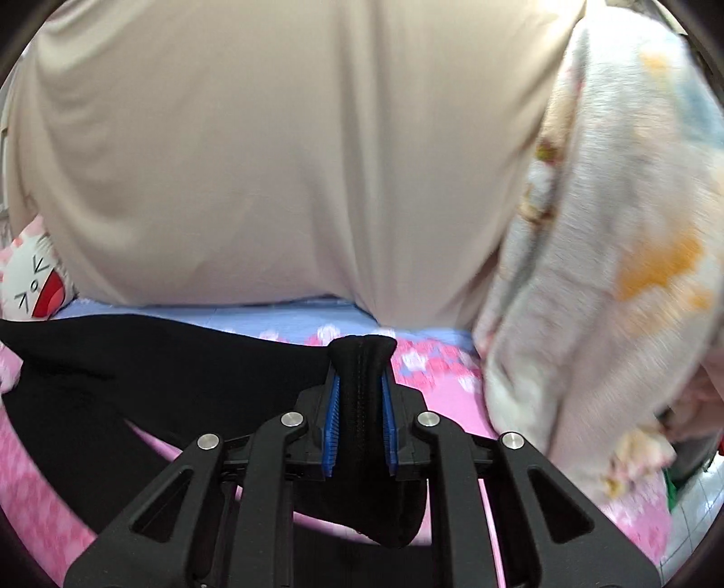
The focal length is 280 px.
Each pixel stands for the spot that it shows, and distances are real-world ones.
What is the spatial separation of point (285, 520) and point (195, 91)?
0.426 m

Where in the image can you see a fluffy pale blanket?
[602,253]

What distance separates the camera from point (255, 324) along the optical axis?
0.480 meters

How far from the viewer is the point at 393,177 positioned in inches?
12.47

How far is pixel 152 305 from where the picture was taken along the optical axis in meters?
0.510

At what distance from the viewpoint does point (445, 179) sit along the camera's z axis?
12.21 inches

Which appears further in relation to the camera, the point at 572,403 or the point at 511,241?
the point at 511,241

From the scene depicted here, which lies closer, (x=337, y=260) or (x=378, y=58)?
(x=378, y=58)

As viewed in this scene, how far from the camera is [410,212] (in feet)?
1.111

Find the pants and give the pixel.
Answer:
(150, 375)

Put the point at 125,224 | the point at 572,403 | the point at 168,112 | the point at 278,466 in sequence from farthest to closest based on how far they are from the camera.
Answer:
the point at 125,224
the point at 168,112
the point at 572,403
the point at 278,466

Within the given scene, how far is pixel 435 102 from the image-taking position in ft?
0.850

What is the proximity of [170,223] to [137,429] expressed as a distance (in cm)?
30.3

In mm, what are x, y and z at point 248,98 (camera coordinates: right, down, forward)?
(-139, -247, 261)

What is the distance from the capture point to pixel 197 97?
249 millimetres

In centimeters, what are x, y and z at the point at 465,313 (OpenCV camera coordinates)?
(16.6, 2.4, 42.0)

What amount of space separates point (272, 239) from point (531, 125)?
39.0cm

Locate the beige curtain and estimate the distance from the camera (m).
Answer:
[281,149], 0.305 m

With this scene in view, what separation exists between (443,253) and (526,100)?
245 mm

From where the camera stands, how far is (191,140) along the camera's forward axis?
0.282 metres
